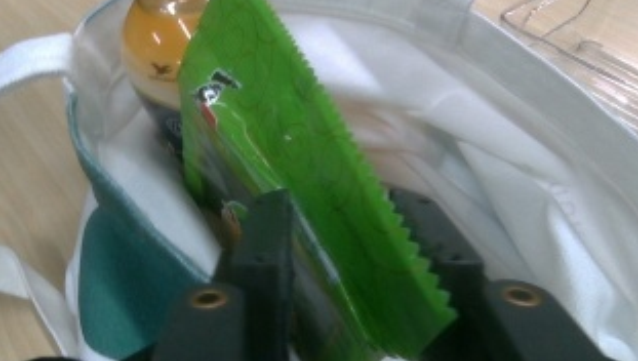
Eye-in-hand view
What's the distance from my viewpoint to point (245,21)? Answer: 102 mm
Check whether the bottle at pixel (156,44) lies at a greater depth than the green packet at pixel (306,156). Write 1 for yes and 0 for no. Answer: 1
Looking at this photo, what's the depth of point (306,25)? Answer: 244 mm
Which sits closer to the camera, point (58,27) or point (368,269), in this frame? Answer: point (368,269)
Who's closer to the camera, point (23,204) or point (124,321)? Answer: point (124,321)
In this picture, how far from the camera is point (501,310)? Answer: 64 mm
Calculate the distance from the green packet at pixel (306,156) to the bottle at pixel (156,44). Answer: 84 mm
